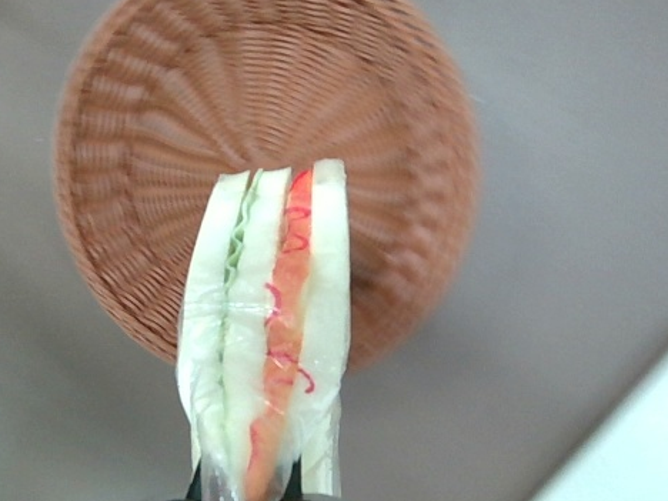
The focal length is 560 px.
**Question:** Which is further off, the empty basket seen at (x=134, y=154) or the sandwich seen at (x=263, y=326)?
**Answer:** It would be the empty basket.

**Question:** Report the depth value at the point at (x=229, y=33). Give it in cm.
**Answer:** Somewhere near 40.2 centimeters.

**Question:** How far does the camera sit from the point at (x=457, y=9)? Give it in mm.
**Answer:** Around 397 millimeters.

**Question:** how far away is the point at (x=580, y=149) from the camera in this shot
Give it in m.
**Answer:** The camera is 0.402 meters from the point at (x=580, y=149).

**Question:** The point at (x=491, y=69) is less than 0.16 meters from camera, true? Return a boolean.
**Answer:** False

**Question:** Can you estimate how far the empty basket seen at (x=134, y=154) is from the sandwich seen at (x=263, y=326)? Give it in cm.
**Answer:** I'd say 31.4 centimeters.

